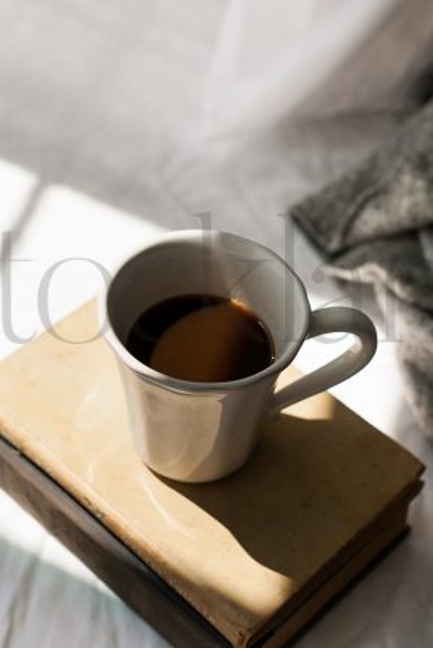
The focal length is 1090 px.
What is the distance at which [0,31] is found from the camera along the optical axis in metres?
0.91

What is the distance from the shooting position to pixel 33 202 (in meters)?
0.77

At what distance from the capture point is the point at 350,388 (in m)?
0.68

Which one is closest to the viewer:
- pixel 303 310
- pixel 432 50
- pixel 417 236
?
pixel 303 310

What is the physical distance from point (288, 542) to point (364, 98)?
0.45m

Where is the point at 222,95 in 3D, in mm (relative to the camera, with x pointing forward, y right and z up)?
(840, 5, 178)

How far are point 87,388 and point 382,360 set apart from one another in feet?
0.69

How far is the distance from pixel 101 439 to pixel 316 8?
412mm

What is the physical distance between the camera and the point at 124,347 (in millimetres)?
487

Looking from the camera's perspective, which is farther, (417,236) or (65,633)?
(417,236)

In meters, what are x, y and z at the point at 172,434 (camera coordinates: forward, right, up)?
(0.51, -0.02, -0.05)

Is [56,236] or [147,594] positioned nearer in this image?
[147,594]

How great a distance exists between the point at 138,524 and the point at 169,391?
0.08 m

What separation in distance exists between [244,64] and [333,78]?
7 cm

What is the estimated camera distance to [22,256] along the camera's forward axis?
0.74 m

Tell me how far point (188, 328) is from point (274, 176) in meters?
0.33

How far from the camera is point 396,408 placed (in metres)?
0.67

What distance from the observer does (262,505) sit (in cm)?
54

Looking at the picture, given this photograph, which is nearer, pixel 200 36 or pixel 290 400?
pixel 290 400

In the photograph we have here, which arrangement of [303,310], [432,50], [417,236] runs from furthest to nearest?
[432,50], [417,236], [303,310]

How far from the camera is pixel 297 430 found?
570mm

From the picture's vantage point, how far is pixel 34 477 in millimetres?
559

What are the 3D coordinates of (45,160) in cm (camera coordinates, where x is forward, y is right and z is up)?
(81, -13, 12)
